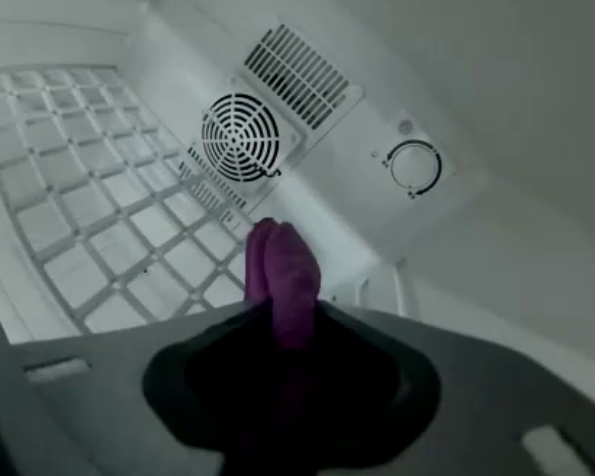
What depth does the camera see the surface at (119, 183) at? roughly 0.249 m
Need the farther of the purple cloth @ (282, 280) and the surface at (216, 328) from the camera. the purple cloth @ (282, 280)
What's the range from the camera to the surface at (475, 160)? roughly 0.124 m
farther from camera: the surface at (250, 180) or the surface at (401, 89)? the surface at (250, 180)
